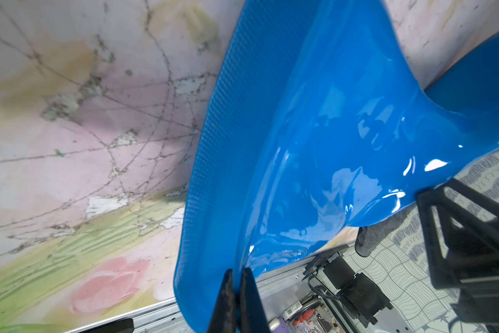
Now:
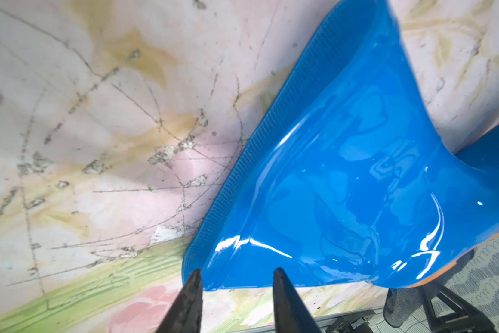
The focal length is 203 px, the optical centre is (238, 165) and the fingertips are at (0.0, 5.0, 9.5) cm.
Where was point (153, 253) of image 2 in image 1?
[95, 227]
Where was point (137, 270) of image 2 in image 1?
[82, 246]
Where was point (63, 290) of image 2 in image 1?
out of view
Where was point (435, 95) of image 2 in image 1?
[406, 13]
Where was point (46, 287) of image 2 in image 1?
out of view
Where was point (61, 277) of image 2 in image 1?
out of view
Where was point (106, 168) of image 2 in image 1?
out of view
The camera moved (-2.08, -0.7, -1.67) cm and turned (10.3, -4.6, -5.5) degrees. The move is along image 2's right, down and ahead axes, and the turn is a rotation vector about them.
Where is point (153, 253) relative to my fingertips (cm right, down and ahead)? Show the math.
Same point in image 1: (95, 227)
Lens distortion: small
Corrected for the turn = (95, 227) rotated by (-10.3, 4.6, 5.5) degrees = (103, 251)
Disparity in x = 103 - 153 = -50 px
Pixels from centre = 103 - 238 = -135 px
Depth = (focal length × move right - pixels from centre × move ahead) / disparity = (203 × (-2.08) - (-135) × (-1.67)) / (-50) = (-422.24 - 225.45) / (-50) = -647.69 / (-50) = 13.0 cm
Right of the camera ≈ -5.4 cm
Down from the camera ≈ 5.2 cm
From the fingertips = (right, down, depth) - fingertips = (-5.4, 5.2, 13.0) - (0.0, 5.0, 9.5) = (-5.4, 0.2, 3.5) cm
Between the fingers? no
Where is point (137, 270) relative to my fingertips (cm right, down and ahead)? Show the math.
Same point in image 1: (82, 246)
Lens distortion: small
Corrected for the turn = (82, 246) rotated by (-10.3, 4.6, 5.5) degrees = (86, 270)
Disparity in x = 86 - 137 = -51 px
Pixels from centre = 86 - 238 = -152 px
Depth = (focal length × move right - pixels from centre × move ahead) / disparity = (203 × (-2.08) - (-152) × (-1.67)) / (-51) = (-422.24 - 253.84) / (-51) = -676.08 / (-51) = 13.3 cm
Right of the camera ≈ -6.6 cm
Down from the camera ≈ 6.4 cm
From the fingertips = (right, down, depth) - fingertips = (-6.6, 6.4, 13.3) - (0.0, 5.0, 9.5) = (-6.6, 1.4, 3.8) cm
Between the fingers? no
